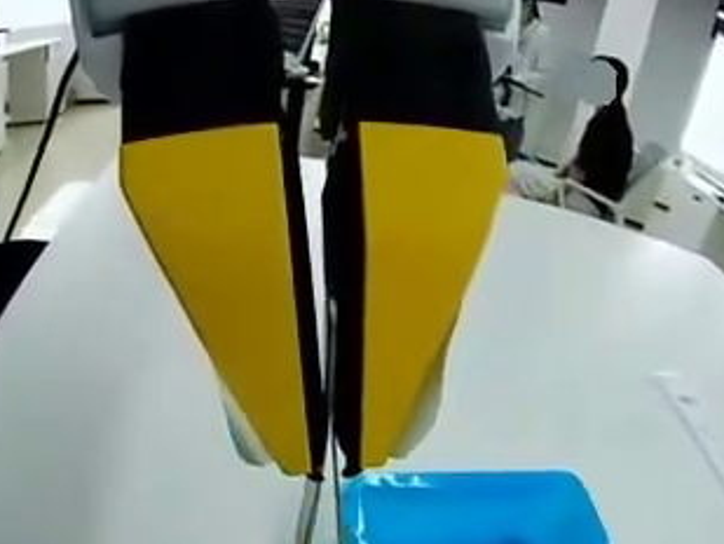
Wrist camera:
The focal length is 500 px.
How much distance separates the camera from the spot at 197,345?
About 31.5 centimetres.
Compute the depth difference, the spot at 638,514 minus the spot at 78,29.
By about 19.9 centimetres.
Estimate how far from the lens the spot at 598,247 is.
70.4 centimetres or so.
